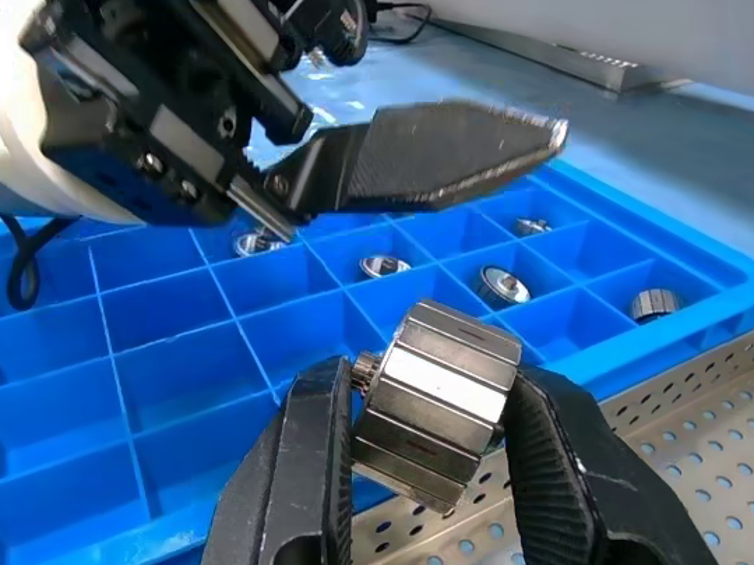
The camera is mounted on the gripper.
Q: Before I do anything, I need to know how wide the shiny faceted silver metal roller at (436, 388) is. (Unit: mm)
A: About 29 mm.
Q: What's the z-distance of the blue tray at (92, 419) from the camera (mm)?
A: About 242 mm from the camera.
